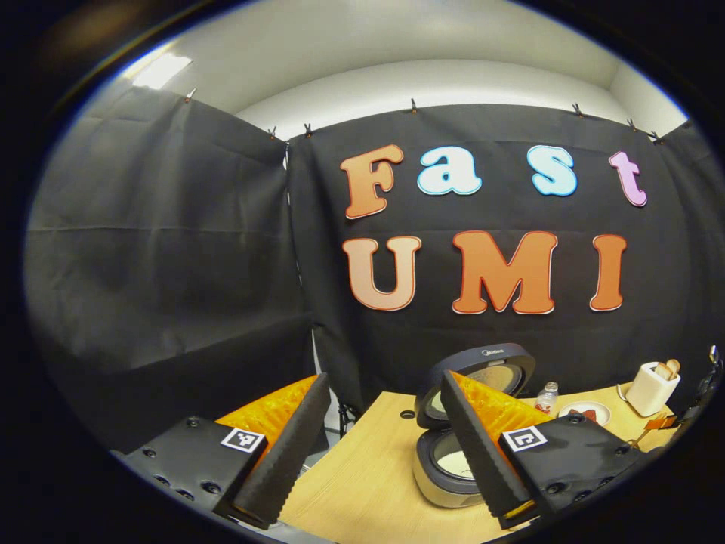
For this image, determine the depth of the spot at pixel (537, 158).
The camera is 60 cm from the spot at pixel (537, 158).

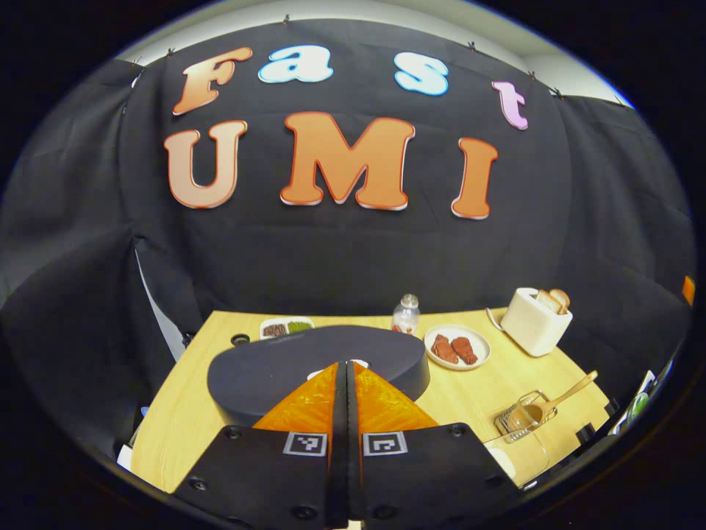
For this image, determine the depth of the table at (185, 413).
The camera is 28 cm from the table at (185, 413).

